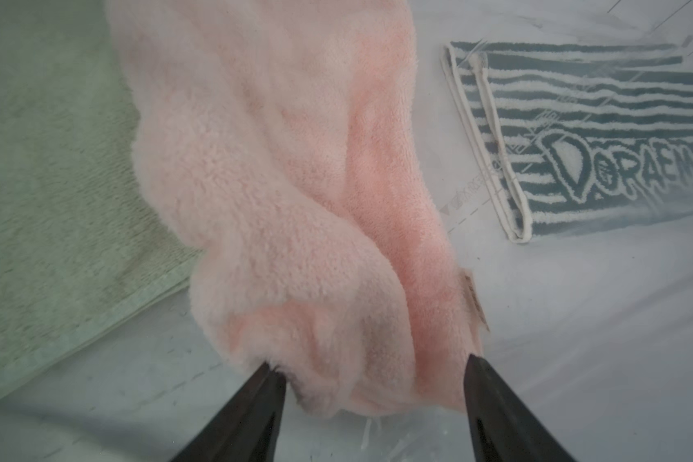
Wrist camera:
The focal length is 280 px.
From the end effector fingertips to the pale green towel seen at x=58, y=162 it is 0.182 m.
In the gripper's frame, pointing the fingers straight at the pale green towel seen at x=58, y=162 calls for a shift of 0.161 m to the left and 0.049 m up.
